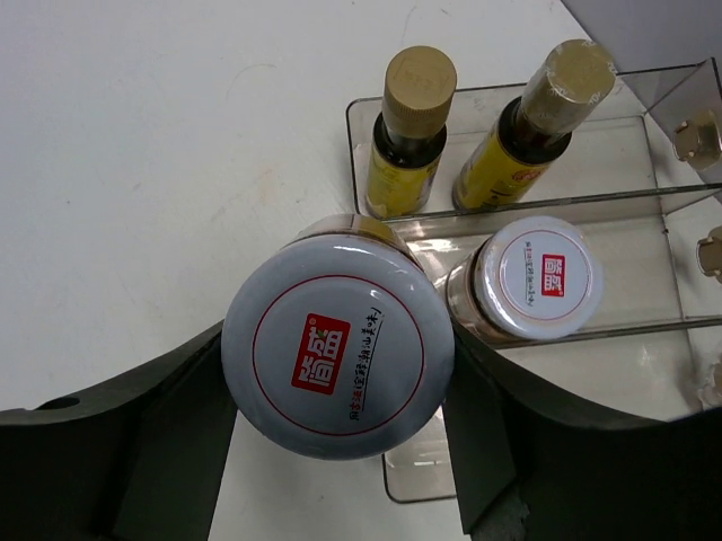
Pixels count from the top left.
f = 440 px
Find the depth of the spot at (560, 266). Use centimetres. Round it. ~22 cm.
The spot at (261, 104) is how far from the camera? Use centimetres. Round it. ~33 cm.
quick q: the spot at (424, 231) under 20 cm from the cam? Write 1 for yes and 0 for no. 0
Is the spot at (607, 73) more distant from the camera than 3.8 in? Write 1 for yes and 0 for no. 1
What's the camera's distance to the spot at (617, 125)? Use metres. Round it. ~0.33 m.
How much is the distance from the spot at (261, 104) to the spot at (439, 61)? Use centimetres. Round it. ~20 cm.
